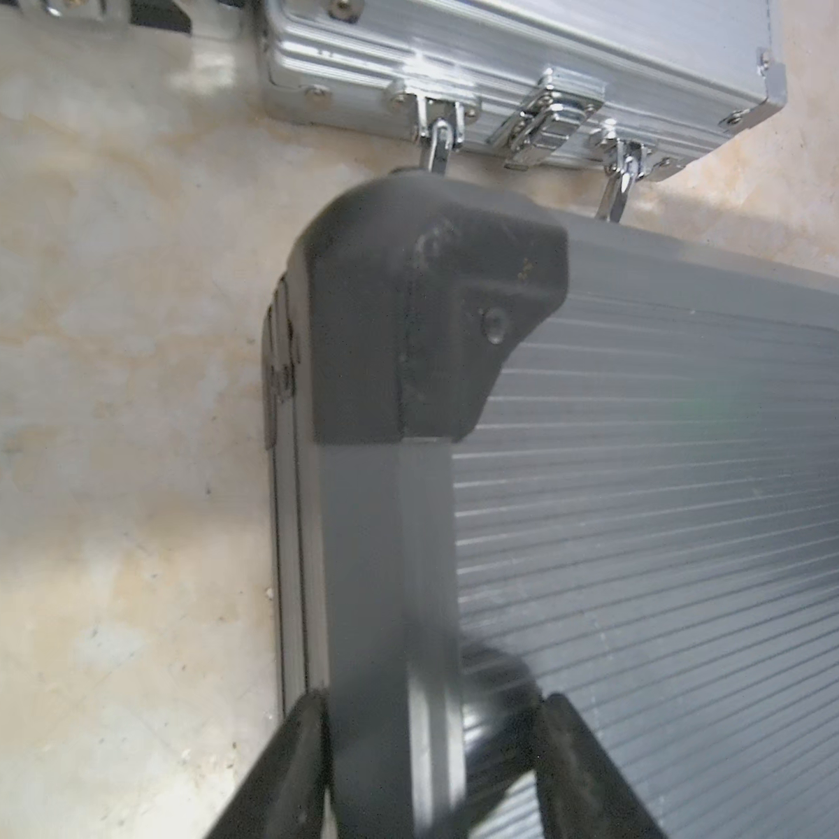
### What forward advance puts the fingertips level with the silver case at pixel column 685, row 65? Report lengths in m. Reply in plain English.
Around 0.140 m forward.

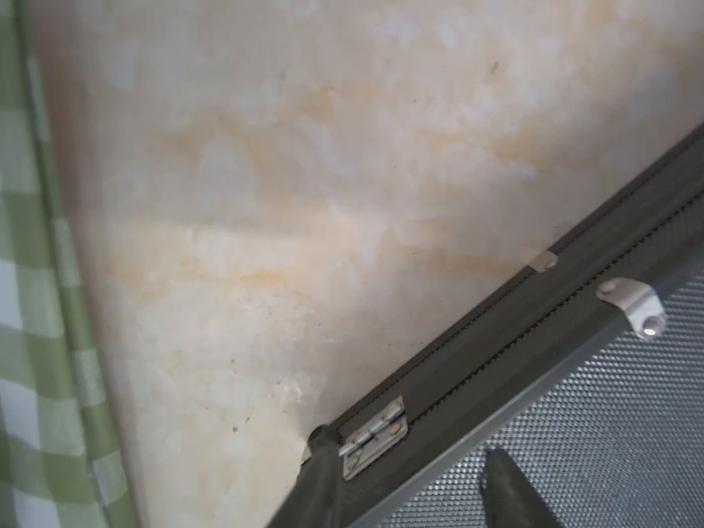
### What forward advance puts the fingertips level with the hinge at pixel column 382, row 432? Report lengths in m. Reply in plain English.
Around 0.028 m forward.

